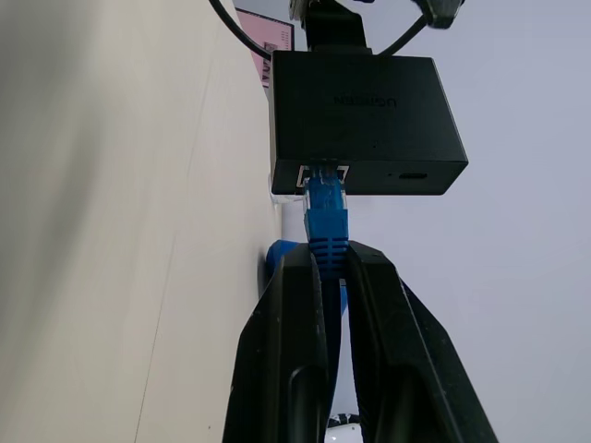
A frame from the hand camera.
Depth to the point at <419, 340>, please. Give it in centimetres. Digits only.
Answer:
6.0
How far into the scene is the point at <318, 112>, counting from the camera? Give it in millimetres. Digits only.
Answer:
110
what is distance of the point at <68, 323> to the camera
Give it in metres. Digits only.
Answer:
0.170
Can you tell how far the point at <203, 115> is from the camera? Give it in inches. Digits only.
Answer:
15.9
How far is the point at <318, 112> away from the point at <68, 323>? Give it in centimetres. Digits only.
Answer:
15.1
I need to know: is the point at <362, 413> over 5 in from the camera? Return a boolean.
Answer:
false
